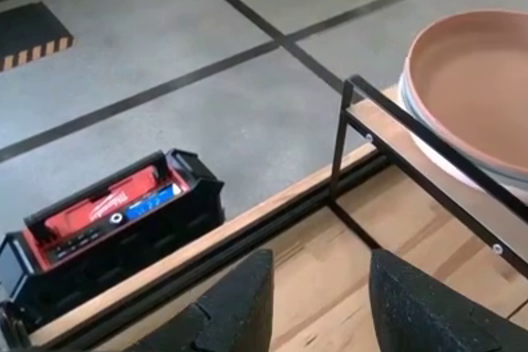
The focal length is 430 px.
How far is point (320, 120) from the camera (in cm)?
187.8
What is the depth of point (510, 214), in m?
0.30
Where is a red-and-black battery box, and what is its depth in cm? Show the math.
Position in the image: (96, 236)
Opposite edges: (4, 288), (210, 173)
Apparent span = √((210 − 4)² + (288 − 173)²) = 236 px
Physical span ≈ 52.3 cm
Distance = focal length × physical span / apparent span = 430 × 52.3 / 236 = 95.3 cm
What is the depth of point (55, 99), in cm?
190.7
